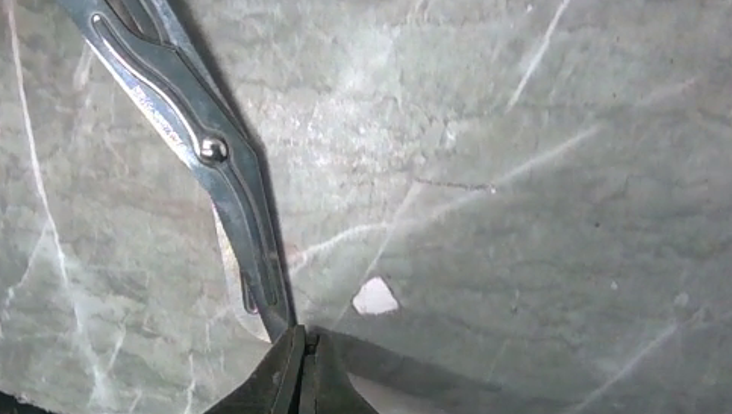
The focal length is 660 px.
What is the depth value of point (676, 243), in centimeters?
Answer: 11.8 cm
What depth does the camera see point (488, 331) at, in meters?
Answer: 0.136 m
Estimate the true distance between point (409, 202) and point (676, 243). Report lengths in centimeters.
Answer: 4.8 cm
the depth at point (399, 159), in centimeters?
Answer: 12.9 cm
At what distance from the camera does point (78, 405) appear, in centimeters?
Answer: 18.6 cm
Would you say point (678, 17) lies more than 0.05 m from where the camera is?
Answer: yes
